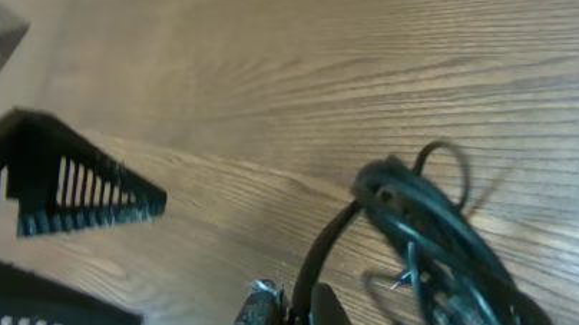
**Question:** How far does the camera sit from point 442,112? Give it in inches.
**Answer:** 14.4in

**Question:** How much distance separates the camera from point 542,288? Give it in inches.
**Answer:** 11.6in

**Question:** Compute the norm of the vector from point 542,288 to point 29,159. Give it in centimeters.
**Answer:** 30.9cm

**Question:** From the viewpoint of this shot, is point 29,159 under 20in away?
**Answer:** yes

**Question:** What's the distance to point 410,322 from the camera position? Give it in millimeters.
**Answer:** 347mm

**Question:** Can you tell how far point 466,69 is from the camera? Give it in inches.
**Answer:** 14.2in

